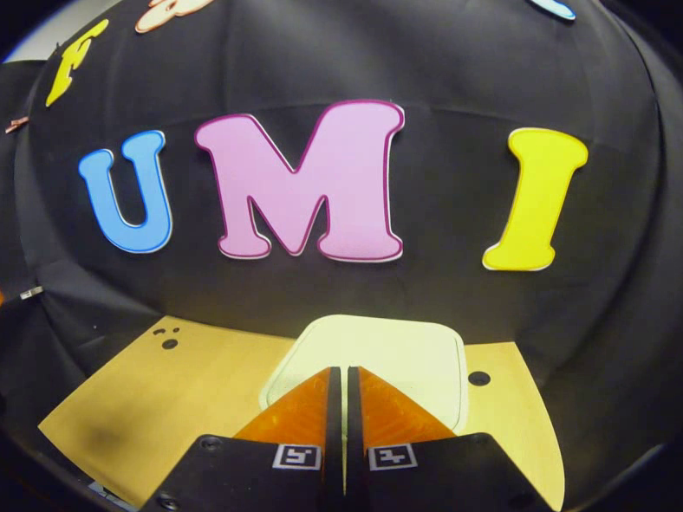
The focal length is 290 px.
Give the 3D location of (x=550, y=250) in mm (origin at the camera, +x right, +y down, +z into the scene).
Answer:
(396, -9, 417)

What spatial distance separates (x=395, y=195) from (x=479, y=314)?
1.147ft

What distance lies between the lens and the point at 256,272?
1.813ft

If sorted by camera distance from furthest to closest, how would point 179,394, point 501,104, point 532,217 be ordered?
point 179,394 → point 532,217 → point 501,104

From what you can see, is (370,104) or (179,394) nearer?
(370,104)

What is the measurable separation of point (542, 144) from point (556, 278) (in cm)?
31.1

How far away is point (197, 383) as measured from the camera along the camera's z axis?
1.813 feet

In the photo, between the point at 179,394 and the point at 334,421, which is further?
the point at 179,394

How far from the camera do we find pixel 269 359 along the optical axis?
2.148 ft

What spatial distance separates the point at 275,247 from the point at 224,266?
0.474ft

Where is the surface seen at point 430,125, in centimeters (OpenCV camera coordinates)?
(13.1, -21.9, 35.4)

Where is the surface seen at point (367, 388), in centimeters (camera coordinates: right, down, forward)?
(1.3, 7.6, 12.5)

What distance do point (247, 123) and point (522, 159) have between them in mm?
447

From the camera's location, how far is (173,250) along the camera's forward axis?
0.553m

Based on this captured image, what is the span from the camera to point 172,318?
2.720ft

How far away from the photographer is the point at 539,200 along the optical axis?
0.373 metres

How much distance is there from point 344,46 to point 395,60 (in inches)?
3.24

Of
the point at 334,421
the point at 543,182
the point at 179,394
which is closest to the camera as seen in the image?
the point at 334,421

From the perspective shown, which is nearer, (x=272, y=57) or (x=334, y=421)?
(x=334, y=421)

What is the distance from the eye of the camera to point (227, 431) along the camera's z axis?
16.55 inches

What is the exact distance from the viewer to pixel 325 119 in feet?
1.219

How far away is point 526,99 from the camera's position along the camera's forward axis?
292 mm

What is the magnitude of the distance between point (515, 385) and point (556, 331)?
0.202 meters
